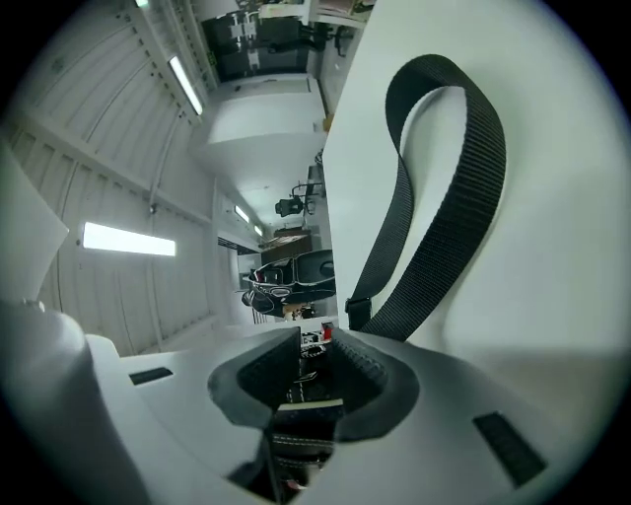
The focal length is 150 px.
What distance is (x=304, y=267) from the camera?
1299mm

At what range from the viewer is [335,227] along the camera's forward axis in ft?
1.253

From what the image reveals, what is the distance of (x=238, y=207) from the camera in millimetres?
3947

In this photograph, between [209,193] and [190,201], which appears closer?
[190,201]

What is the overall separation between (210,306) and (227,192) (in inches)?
121.09

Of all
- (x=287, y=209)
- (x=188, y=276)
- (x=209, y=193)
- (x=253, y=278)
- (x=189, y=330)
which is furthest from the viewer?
(x=287, y=209)

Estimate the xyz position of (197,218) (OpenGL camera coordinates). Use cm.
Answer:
(-227.5, 76.4, -239.1)

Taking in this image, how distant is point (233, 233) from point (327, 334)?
3.787m

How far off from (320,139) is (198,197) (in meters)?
2.741

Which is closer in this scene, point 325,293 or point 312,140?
point 325,293

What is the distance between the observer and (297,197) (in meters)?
3.980

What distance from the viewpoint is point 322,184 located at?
2827mm

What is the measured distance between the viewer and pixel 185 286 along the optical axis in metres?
2.138

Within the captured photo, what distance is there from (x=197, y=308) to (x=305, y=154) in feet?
12.571

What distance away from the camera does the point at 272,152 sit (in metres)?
2.622

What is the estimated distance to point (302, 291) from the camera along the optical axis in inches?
49.46

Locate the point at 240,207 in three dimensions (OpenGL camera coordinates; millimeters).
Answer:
(-2470, 1653, -4446)

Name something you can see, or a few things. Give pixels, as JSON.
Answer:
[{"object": "strap", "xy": [444, 197]}]
